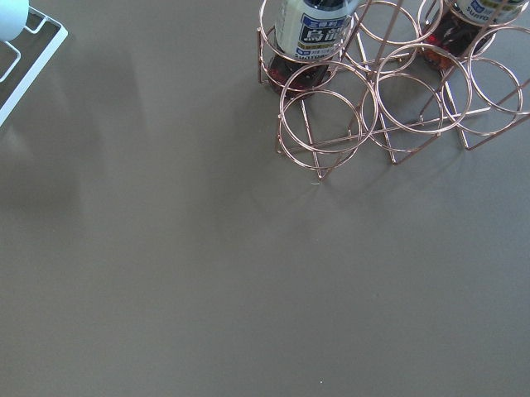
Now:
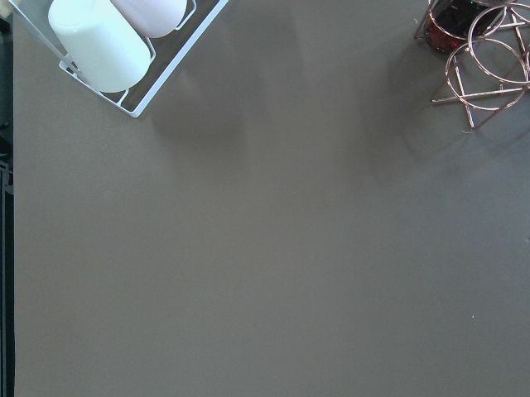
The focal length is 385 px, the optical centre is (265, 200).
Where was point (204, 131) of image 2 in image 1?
[34, 196]
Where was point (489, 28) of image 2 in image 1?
[322, 77]
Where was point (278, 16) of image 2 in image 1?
[116, 61]
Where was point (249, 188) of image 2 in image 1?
[86, 259]
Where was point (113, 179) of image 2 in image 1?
out of view
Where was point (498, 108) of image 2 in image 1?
[342, 158]
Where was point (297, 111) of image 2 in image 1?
[138, 168]
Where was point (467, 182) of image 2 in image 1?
[315, 237]
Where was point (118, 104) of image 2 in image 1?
out of view
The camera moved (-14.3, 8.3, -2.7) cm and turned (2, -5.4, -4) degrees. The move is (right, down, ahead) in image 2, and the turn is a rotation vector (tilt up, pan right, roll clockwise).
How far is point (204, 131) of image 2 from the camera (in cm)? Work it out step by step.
Match in image 1: (34, 196)
Lens distortion: small
Without the rotation = (34, 196) rotated by (-2, 5.4, 4) degrees = (81, 195)
Disparity in x = 81 - 204 = -123 px
Pixels from centre = 81 - 265 = -184 px
Depth = (focal length * move right - pixels from centre * move ahead) / disparity = (385 * (-14.3) - (-184) * (-2.7)) / (-123) = (-5505.5 - 496.8) / (-123) = -6002.3 / (-123) = 48.8 cm
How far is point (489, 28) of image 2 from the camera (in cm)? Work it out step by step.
Match in image 1: (322, 77)
Lens distortion: small
Without the rotation = (322, 77) rotated by (-2, 5.4, 4) degrees = (367, 95)
Disparity in x = 367 - 489 = -122 px
Pixels from centre = 367 - 265 = 102 px
Depth = (focal length * move right - pixels from centre * move ahead) / disparity = (385 * (-14.3) - 102 * (-2.7)) / (-122) = (-5505.5 - (-275.4)) / (-122) = -5230.1 / (-122) = 42.9 cm
